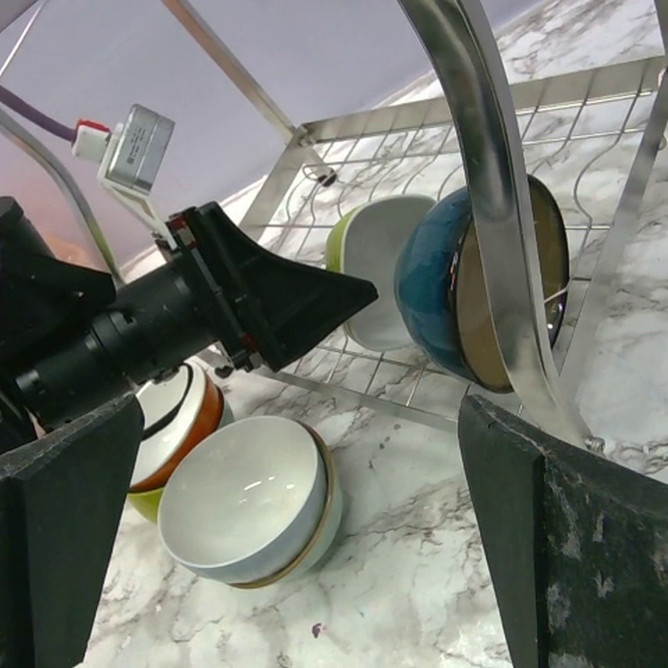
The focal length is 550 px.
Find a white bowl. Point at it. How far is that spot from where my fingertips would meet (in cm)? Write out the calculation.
Where the fingertips would meet: pixel (295, 409), depth ≈ 14.9 cm
White bowl: pixel (244, 501), depth ≈ 39.6 cm
Forward = object depth − fingertip depth = 39.6 − 14.9 = 24.7 cm
Right of the fingertips ≈ -4.7 cm
Down from the fingertips ≈ 10.0 cm
Total distance = √(forward² + right² + down²) = √(24.7² + (-4.7)² + 10.0²) = 27.1 cm
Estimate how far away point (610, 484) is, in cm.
8.3
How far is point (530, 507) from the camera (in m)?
0.10
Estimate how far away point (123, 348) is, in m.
0.28
